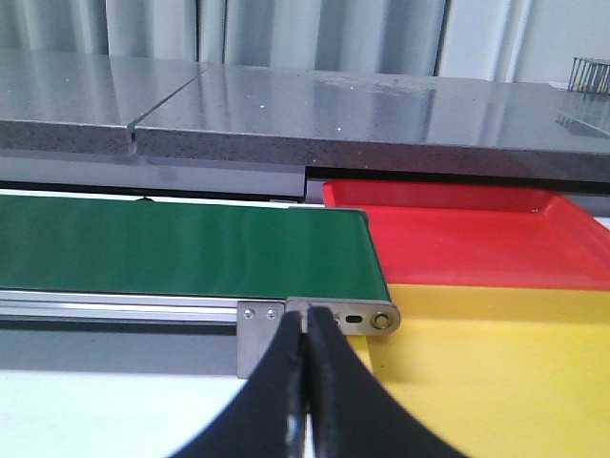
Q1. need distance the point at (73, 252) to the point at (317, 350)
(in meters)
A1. Around 0.323 meters

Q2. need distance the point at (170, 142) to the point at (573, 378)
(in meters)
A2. Around 0.496 meters

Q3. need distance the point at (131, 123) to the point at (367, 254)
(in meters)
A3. Around 0.378 meters

